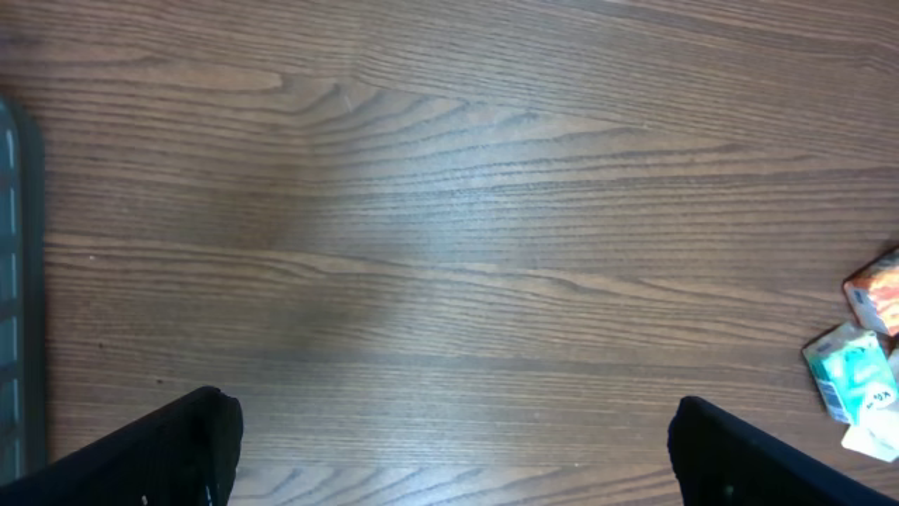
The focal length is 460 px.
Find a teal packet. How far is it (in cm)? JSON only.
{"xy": [844, 356], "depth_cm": 38.7}
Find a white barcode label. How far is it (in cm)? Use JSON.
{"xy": [829, 391], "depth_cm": 40.0}
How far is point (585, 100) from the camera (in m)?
0.351
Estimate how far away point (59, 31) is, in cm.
28.6
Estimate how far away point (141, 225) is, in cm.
30.5
